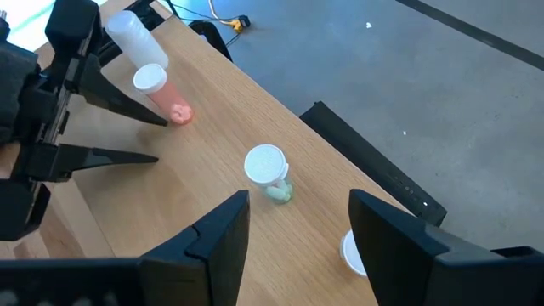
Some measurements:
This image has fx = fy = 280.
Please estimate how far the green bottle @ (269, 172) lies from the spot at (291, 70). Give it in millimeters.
1416 mm
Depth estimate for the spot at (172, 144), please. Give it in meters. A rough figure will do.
0.26 m
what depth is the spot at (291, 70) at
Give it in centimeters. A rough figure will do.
151 cm
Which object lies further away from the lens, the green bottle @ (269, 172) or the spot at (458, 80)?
the spot at (458, 80)
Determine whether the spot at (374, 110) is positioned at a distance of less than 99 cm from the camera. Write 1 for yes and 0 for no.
0
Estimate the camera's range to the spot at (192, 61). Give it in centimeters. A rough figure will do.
30 cm
